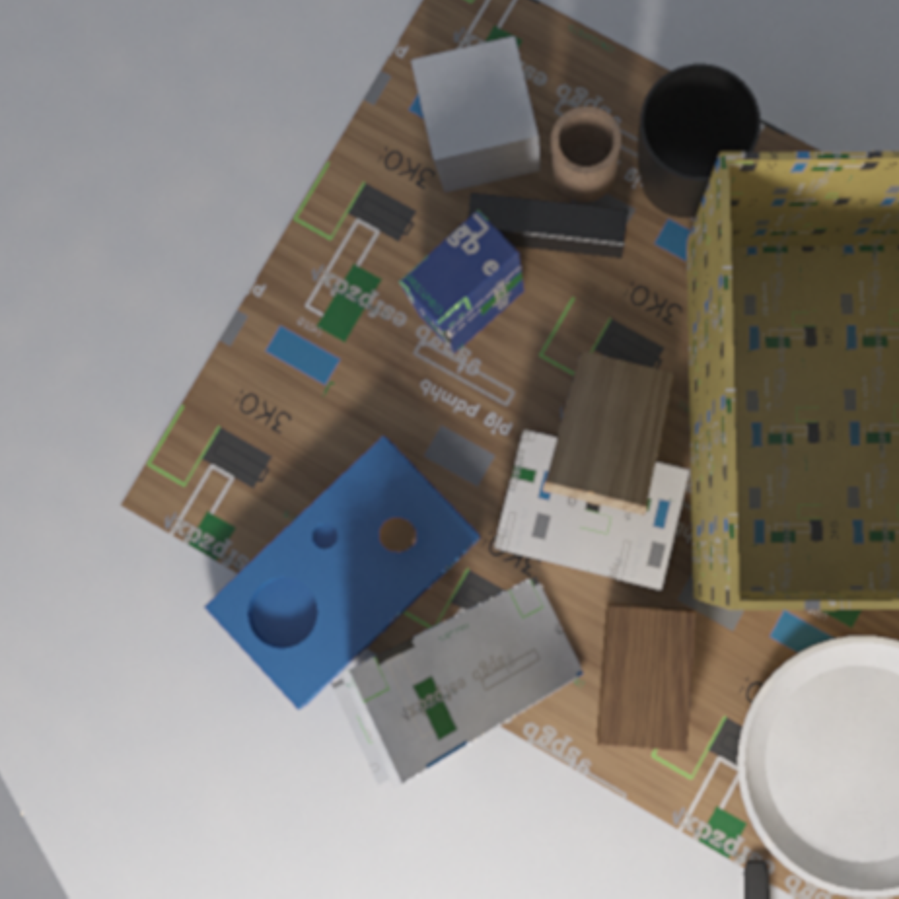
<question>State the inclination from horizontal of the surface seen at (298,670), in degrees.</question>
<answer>0</answer>
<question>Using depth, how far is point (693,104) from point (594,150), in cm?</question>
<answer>7</answer>
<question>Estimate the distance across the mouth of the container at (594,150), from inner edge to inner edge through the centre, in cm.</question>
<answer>3</answer>
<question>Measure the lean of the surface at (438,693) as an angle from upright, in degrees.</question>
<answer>46</answer>
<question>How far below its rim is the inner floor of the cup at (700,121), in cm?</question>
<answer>8</answer>
